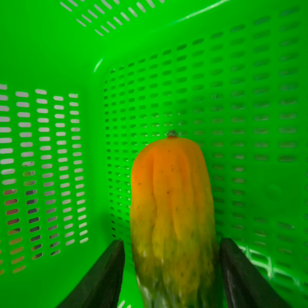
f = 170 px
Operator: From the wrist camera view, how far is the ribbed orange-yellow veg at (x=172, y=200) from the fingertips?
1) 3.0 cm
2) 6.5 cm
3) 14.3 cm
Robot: 1)
